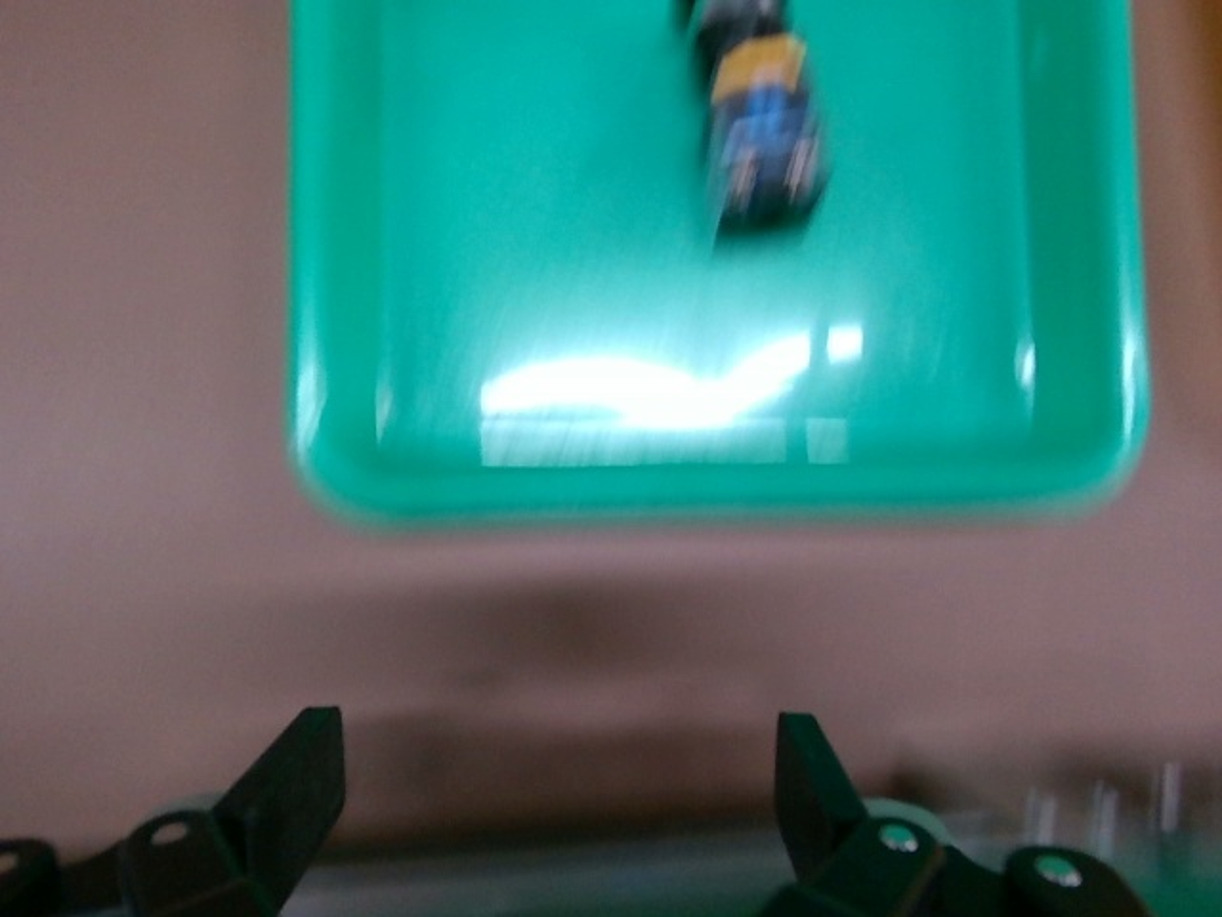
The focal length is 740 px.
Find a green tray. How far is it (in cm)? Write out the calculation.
Pixel: (531, 335)
Edges: (293, 261), (1140, 261)
Size in the image = 1140 - 293 = 847 px
Actual size ≈ 25.3 cm
Depth = focal length × actual size / size in the image = 740 × 25.3 / 847 = 22.1 cm
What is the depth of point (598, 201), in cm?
24.5
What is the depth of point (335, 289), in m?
0.222
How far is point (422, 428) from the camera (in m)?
0.240
